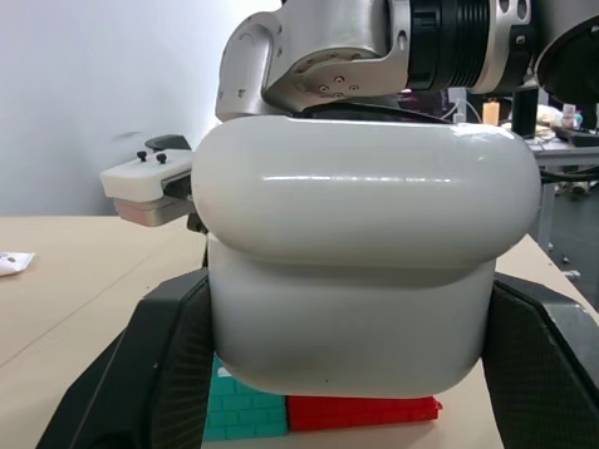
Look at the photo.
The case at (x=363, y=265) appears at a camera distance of 0.08 metres.
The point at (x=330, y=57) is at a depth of 0.26 metres.
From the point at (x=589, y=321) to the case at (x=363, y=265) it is 0.03 metres.
